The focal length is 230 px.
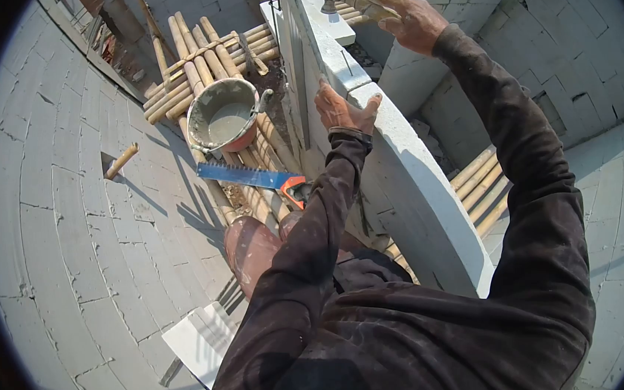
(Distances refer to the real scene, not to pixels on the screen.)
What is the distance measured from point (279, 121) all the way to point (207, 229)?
1568mm

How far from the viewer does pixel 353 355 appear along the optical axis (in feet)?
0.691

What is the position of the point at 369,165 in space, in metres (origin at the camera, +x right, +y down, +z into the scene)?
(0.158, -0.081, 0.614)

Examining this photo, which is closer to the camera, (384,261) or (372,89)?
(372,89)

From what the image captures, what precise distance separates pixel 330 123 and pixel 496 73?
31.9 cm

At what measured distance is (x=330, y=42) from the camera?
1.618 feet

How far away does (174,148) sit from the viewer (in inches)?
83.27

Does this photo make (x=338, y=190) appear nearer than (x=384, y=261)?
Yes

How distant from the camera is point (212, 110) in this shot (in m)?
1.020

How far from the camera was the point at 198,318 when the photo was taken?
71.1 centimetres

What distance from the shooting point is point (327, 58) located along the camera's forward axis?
18.96 inches

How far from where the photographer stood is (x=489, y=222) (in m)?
0.939

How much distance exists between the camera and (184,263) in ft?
4.276

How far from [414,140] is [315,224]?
282mm

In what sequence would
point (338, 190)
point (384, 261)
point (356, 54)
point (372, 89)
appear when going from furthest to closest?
point (356, 54), point (384, 261), point (372, 89), point (338, 190)

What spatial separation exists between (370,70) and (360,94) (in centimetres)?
302.7

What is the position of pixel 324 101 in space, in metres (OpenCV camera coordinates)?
(0.024, -0.188, 0.431)

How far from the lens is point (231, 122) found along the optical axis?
852 mm

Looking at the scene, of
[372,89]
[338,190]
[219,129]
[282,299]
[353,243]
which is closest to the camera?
[282,299]

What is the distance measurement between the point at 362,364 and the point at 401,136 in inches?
16.70

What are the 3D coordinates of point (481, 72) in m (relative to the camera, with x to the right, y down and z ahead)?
(0.212, -0.156, 0.198)

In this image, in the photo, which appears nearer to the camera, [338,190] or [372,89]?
[338,190]

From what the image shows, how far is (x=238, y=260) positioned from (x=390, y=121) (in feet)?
1.676
